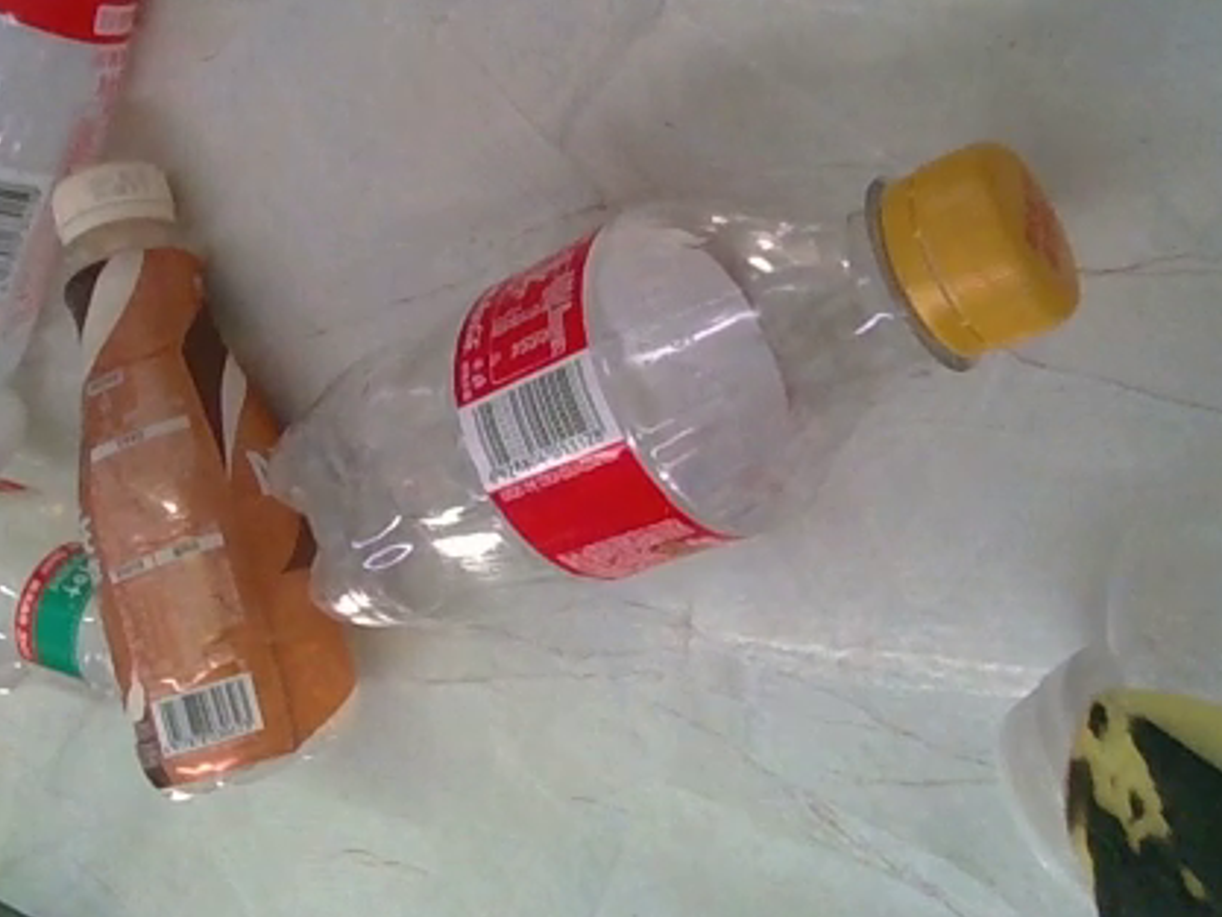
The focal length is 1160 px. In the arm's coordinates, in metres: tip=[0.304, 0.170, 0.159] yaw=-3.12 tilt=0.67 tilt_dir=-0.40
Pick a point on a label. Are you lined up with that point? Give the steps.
Label: at (552, 452)
Going straight down, the gripper lands at: (967, 380)
Error right in the picture ≈ -0.050 m
Error up in the picture ≈ -0.006 m
Picture right, in the arm's axes = (cos(yaw), sin(yaw)) = (cos(-3.12), sin(-3.12)) = (-1.000, -0.022)
Picture up, in the arm's axes = (-sin(yaw), cos(yaw)) = (0.022, -1.000)
Move = error right × picture right + error up × picture up = -0.050 × (-1.000, -0.022) + (-0.006) × (0.022, -1.000) = (0.050, 0.007) m
Goal = tip + move = (0.304, 0.170) + (0.050, 0.007) = (0.354, 0.177) m
Length of the move = √(0.050² + 0.007²) = 0.050 m
Lined up (within 0.02 m)? 0.050 ≥ 0.02, so no
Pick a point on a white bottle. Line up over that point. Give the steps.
White bottle: at (616, 414)
Going straight down, the gripper lands at: (967, 380)
Error right in the picture ≈ -0.039 m
Error up in the picture ≈ 0.002 m
Picture right, in the arm's axes = (cos(yaw), sin(yaw)) = (cos(-3.12), sin(-3.12)) = (-1.000, -0.022)
Picture up, in the arm's axes = (-sin(yaw), cos(yaw)) = (0.022, -1.000)
Move = error right × picture right + error up × picture up = -0.039 × (-1.000, -0.022) + 0.002 × (0.022, -1.000) = (0.039, -0.001) m
Goal = tip + move = (0.304, 0.170) + (0.039, -0.001) = (0.343, 0.169) m
Length of the move = √(0.039² + (-0.001)²) = 0.039 m
Lined up before moving (within 0.02 m)? 0.039 ≥ 0.02, so no
